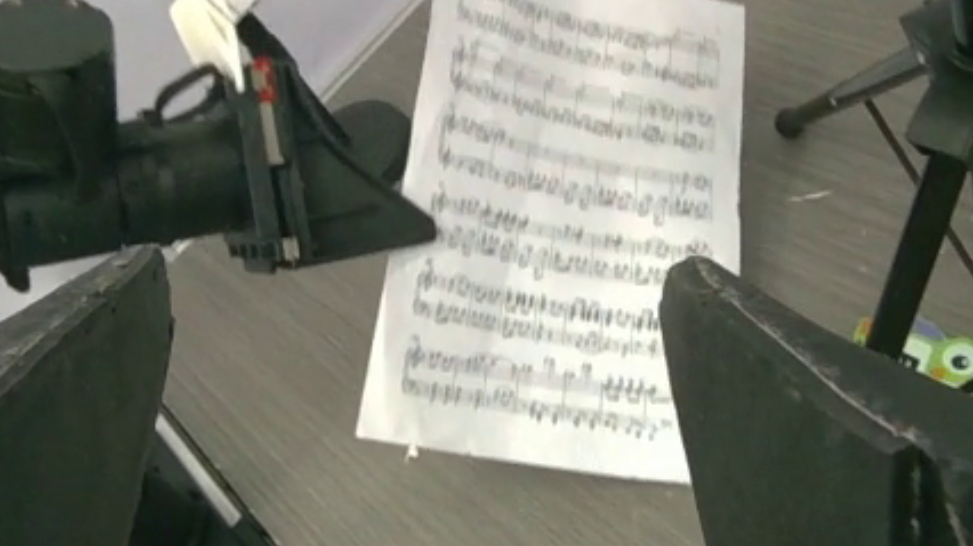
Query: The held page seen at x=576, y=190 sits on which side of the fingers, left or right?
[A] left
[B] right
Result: B
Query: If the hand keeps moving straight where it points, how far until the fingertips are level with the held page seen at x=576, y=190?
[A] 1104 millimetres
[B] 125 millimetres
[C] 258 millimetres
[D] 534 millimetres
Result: C
